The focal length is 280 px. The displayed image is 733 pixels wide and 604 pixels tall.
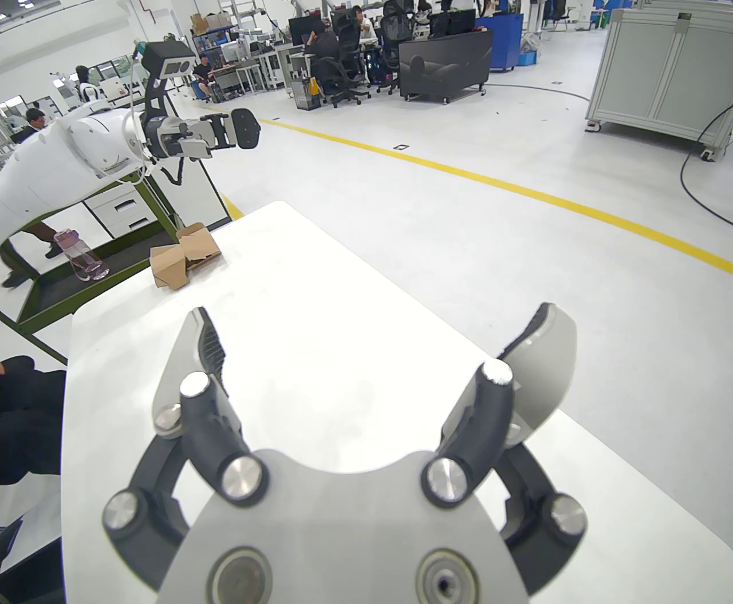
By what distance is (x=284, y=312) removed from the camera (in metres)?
0.505

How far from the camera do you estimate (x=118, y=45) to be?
4.087 m

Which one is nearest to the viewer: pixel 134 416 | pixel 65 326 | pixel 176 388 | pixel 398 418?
pixel 176 388

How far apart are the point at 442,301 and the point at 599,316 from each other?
24.52 inches

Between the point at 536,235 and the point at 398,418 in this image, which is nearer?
the point at 398,418

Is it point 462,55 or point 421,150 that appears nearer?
point 421,150

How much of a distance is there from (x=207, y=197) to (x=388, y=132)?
2.041 m

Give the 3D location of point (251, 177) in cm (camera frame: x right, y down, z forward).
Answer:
(-99.4, -105.2, 254.0)

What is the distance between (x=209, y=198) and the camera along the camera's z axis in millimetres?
1492

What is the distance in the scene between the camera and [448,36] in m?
2.739

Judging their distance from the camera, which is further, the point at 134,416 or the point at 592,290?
the point at 592,290

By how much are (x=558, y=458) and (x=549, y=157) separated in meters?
2.438

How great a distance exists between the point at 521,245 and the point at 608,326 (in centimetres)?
55.9

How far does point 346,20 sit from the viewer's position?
9.821 feet

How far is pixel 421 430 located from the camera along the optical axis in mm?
331

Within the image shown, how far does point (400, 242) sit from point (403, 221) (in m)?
0.212

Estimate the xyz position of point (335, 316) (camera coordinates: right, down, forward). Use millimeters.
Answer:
(-38, 47, 478)

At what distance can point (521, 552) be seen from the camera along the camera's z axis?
56 mm

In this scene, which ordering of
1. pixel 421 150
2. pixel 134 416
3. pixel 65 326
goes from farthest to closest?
1. pixel 421 150
2. pixel 65 326
3. pixel 134 416

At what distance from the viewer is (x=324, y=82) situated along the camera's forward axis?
10.885 ft

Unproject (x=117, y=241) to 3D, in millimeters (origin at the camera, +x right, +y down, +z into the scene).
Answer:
(-970, -196, 1069)

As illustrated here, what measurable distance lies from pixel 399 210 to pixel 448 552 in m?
1.844

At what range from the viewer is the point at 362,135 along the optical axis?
2804 mm
